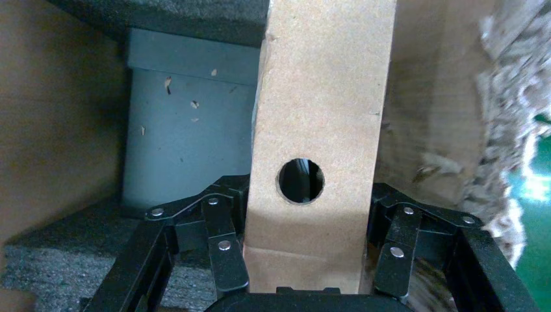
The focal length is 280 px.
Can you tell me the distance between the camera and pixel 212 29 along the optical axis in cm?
26.1

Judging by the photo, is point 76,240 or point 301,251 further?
point 76,240

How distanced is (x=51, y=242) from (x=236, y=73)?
0.233 metres

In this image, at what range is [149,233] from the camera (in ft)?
0.315

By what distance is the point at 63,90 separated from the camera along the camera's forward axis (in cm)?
27.5

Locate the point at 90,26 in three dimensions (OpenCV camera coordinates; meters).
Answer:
(-0.197, -0.140, 0.296)

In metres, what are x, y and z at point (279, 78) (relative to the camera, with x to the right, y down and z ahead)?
(0.001, -0.033, 0.116)

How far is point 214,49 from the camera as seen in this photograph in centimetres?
29.1

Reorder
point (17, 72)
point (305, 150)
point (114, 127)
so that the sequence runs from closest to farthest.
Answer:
point (305, 150) < point (17, 72) < point (114, 127)

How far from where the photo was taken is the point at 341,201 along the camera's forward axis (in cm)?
11.9

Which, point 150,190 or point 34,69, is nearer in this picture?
point 34,69

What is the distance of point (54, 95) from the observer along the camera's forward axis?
0.873ft

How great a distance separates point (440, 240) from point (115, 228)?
307 millimetres

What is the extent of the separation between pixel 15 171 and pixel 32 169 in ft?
0.052

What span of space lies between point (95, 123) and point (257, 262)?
0.980ft

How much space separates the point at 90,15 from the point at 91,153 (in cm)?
14.7

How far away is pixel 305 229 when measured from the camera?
0.121 metres

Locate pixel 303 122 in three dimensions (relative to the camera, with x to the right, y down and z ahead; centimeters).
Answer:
(1.1, -1.5, 11.7)

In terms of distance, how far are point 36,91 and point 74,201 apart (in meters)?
0.124

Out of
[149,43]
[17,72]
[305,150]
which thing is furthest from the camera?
[149,43]

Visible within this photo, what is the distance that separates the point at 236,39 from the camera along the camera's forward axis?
28.0 cm

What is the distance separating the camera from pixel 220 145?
0.323 meters

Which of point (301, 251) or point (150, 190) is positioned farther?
point (150, 190)
